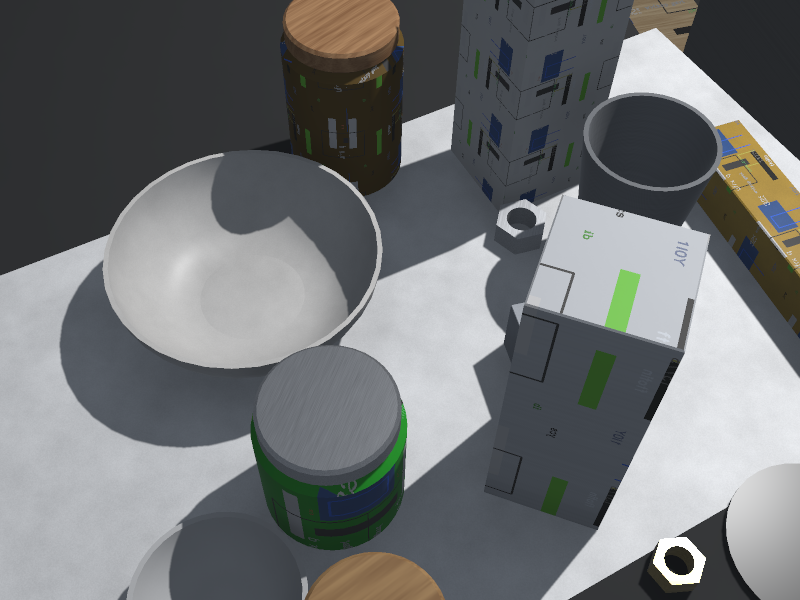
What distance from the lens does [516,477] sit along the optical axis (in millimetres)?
517

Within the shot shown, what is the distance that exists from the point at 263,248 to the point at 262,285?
31 millimetres

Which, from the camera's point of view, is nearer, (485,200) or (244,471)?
(244,471)

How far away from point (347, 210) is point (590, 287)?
259mm

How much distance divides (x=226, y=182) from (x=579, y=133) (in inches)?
9.52

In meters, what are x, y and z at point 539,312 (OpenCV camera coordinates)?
(0.058, 0.005, 0.393)

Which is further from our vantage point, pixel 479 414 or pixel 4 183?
pixel 4 183

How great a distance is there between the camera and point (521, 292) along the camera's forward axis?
0.63 m

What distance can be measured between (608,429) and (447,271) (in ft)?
0.72

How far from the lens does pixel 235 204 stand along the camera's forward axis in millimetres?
645

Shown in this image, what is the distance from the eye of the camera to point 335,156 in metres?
0.63

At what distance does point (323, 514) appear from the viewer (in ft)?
1.57

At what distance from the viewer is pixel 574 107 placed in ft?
2.01

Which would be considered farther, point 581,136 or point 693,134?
point 581,136

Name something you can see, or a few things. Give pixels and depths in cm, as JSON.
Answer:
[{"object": "nut", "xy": [520, 216], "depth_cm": 65.9}, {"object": "bowl", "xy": [242, 261], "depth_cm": 63.7}]

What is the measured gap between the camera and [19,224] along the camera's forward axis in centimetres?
65.8

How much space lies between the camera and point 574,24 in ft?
1.81

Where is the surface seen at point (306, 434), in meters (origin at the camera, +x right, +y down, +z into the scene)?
(-0.046, 0.066, 0.459)
